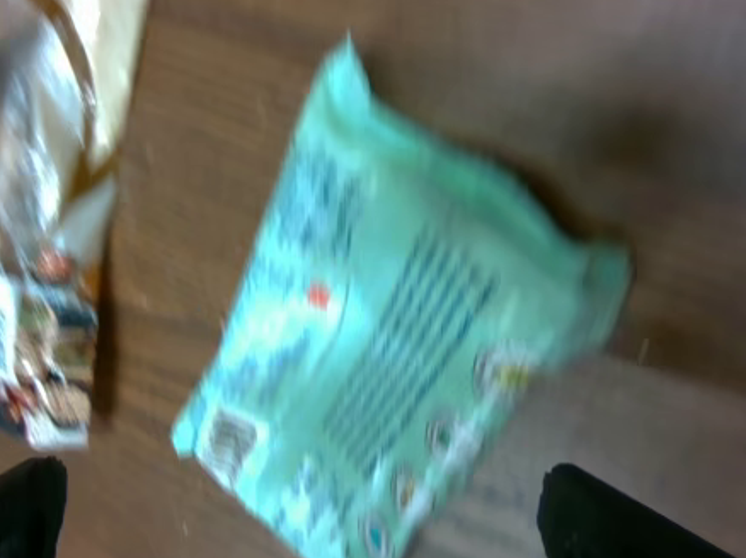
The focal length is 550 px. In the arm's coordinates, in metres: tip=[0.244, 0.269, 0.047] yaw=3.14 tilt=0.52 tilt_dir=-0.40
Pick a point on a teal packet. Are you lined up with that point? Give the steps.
Teal packet: pixel (421, 293)
Where the gripper would land: (371, 417)
Error right in the picture ≈ 0.011 m
Error up in the picture ≈ 0.030 m
Picture right, in the arm's axes = (cos(yaw), sin(yaw)) = (cos(3.14), sin(3.14)) = (-1.000, 0.002)
Picture up, in the arm's axes = (-sin(yaw), cos(yaw)) = (-0.002, -1.000)
Move = error right × picture right + error up × picture up = 0.011 × (-1.000, 0.002) + 0.030 × (-0.002, -1.000) = (-0.011, -0.030) m
Goal = tip + move = (0.244, 0.269) + (-0.011, -0.030) = (0.233, 0.239) m
Distance to move = √((-0.011)² + (-0.030)²) = 0.032 m
Lined up (within 0.02 m)? 0.032 ≥ 0.02, so no
